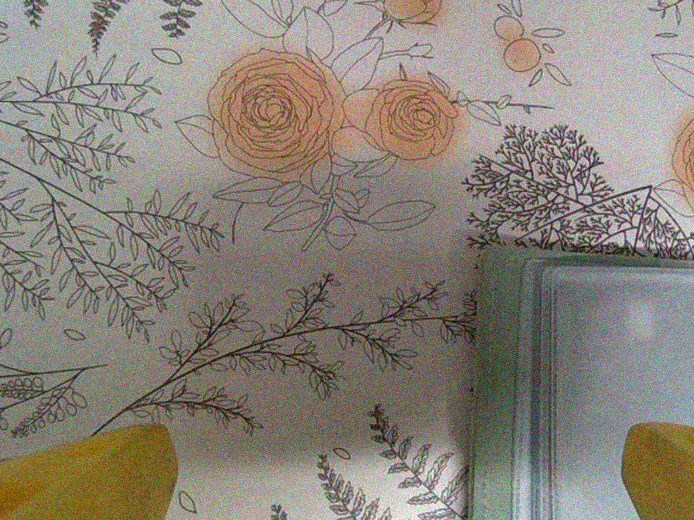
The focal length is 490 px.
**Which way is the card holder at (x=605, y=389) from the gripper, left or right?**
right

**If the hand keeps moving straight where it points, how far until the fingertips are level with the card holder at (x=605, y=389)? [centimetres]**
3.9

